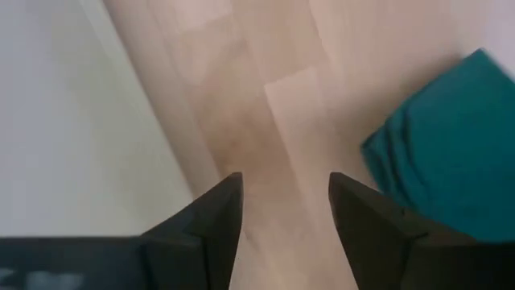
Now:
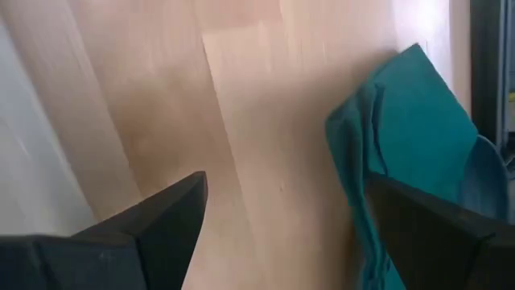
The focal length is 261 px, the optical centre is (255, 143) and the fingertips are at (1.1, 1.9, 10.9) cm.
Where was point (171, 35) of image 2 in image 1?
[242, 90]
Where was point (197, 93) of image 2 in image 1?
[263, 126]
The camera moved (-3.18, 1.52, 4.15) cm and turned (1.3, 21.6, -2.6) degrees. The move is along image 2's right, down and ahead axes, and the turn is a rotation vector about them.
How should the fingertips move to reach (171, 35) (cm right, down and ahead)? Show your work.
In image 1: (242, 90)
Lens distortion: small
Corrected for the turn = (242, 90) rotated by (-1.3, -21.6, 2.6) degrees = (139, 89)
Disparity in y = 89 − 35 = 54 px
Pixels from centre = 89 − 143 = -54 px
Depth = (focal length × move down − pixels from centre × move ahead) / disparity = (261 × 1.52 − (-54) × 4.15) / 54 = (396.72 − (-224.1)) / 54 = 620.82 / 54 = 11.5 cm
Right of the camera = (x − centre x) × depth / focal length = (171 − 255) × 11.5 / 261 = -3.7 cm
Down from the camera = (y − centre y) × depth / focal length = (35 − 143) × 11.5 / 261 = -4.8 cm
From the fingertips = (right, down, depth) − fingertips = (-3.7, -4.8, 11.5) − (1.1, 1.9, 10.9) = (-4.8, -6.7, 0.6) cm
Between the fingers? no
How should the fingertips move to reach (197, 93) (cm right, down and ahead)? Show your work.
In image 1: (263, 126)
Lens distortion: small
Corrected for the turn = (263, 126) rotated by (-1.3, -21.6, 2.6) degrees = (162, 129)
Disparity in y = 129 − 93 = 36 px
Pixels from centre = 129 − 143 = -14 px
Depth = (focal length × move down − pixels from centre × move ahead) / disparity = (261 × 1.52 − (-14) × 4.15) / 36 = (396.72 − (-58.1)) / 36 = 454.82 / 36 = 12.6 cm
Right of the camera = (x − centre x) × depth / focal length = (197 − 255) × 12.6 / 261 = -2.8 cm
Down from the camera = (y − centre y) × depth / focal length = (93 − 143) × 12.6 / 261 = -2.4 cm
From the fingertips = (right, down, depth) − fingertips = (-2.8, -2.4, 12.6) − (1.1, 1.9, 10.9) = (-3.9, -4.3, 1.7) cm
Between the fingers? no
